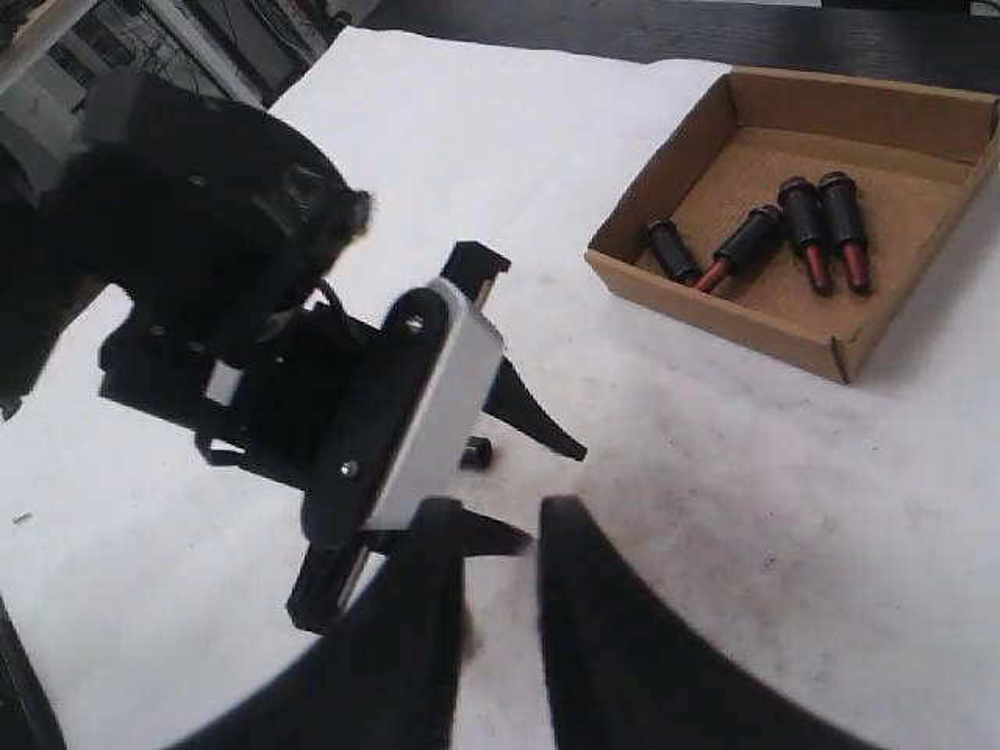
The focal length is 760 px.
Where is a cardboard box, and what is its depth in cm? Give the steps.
Location: (914, 147)
Opposite edges: (707, 330), (875, 81)
Span in the image = √((875 - 707)² + (330 - 81)²) = 300 px
Physical span ≈ 16.1 cm
Distance = focal length × physical span / span in the image = 760 × 16.1 / 300 = 40.8 cm
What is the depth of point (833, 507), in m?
0.34
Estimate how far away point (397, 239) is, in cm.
59.6
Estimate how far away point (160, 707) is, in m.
0.45
